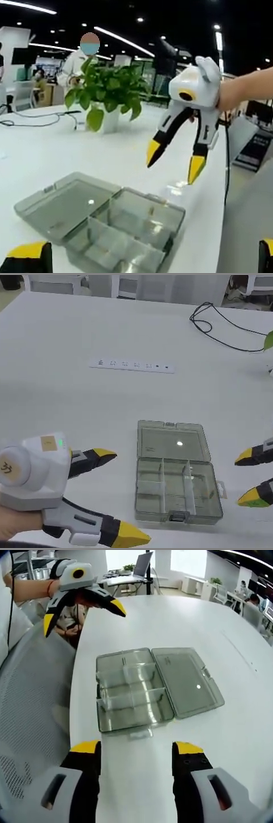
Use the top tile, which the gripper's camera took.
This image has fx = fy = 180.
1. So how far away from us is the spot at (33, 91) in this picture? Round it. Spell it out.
Two hundred sixty-nine centimetres.
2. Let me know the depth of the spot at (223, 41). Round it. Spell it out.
Three hundred ninety centimetres.
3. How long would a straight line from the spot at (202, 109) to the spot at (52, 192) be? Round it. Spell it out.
Thirty centimetres.
